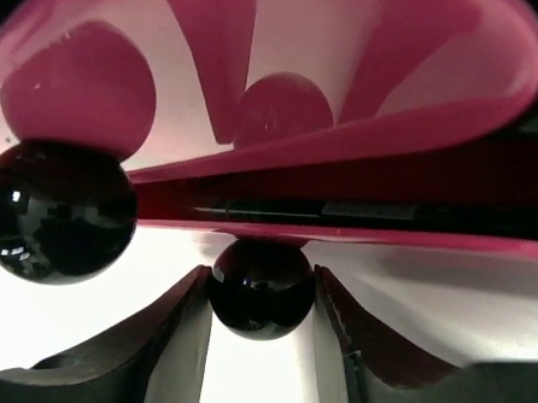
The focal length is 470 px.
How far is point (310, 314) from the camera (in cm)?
16.7
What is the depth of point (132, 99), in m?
0.068
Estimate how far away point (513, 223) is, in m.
0.091
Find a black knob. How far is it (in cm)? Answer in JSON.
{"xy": [56, 204], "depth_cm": 8.2}
